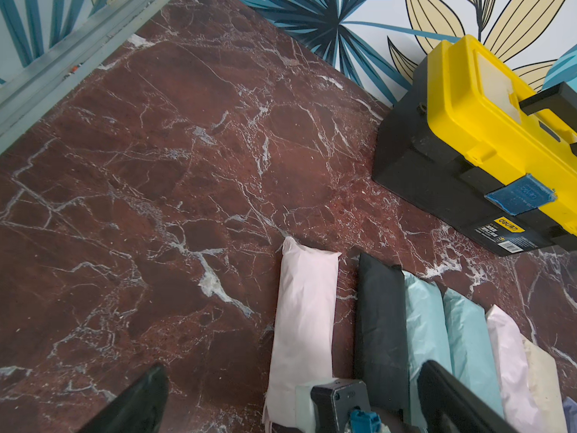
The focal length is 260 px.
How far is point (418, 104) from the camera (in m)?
0.359
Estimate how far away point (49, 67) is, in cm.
32.1
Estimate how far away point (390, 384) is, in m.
0.287
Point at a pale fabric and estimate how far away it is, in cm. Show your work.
Pixel: (301, 363)
Edge pixels: (273, 344), (331, 350)
Size in the image = √((331 - 273)² + (350 - 344)²) = 58 px
True size ≈ 5.9 cm
Depth = focal length · true size / size in the image = 260 · 5.9 / 58 = 26.4 cm
